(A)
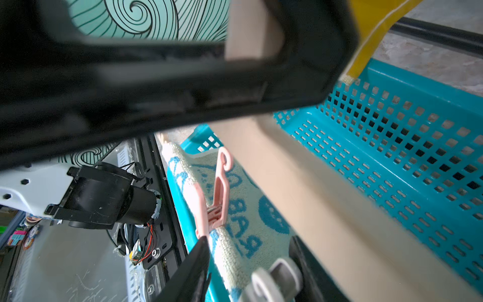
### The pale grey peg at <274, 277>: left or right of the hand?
For the pale grey peg at <274, 277>, it's right.

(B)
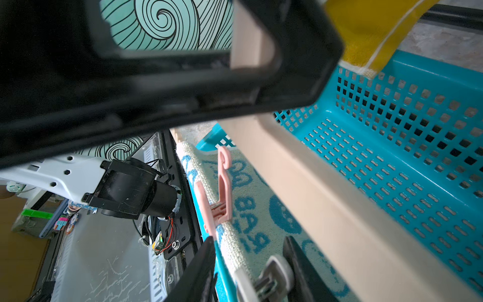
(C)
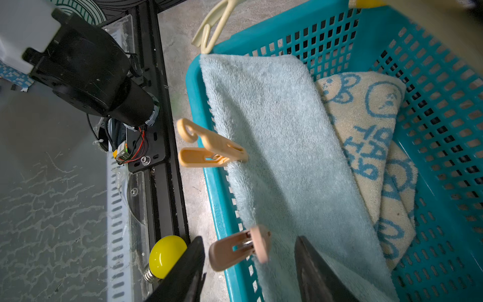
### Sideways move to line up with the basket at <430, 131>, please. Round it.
8in right.

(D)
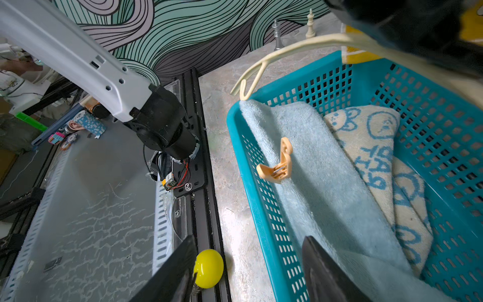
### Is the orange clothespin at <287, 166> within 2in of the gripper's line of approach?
Yes

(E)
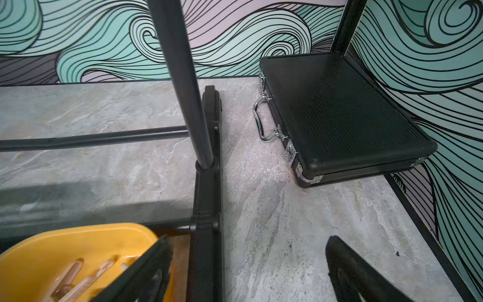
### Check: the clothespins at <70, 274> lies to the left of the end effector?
Yes

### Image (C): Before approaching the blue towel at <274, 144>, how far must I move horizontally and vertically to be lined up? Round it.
Shift 1in right and 1in up.

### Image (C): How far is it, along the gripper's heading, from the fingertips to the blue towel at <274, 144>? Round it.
Something like 4in.

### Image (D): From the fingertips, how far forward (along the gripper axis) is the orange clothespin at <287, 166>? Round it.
3in more.

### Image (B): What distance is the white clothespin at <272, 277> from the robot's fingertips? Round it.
1in, roughly.

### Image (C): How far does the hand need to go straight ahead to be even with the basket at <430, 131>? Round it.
5in in the pointing direction.

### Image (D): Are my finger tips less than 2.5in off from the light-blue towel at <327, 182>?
No

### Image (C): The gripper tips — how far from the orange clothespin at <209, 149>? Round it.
Roughly 2in.

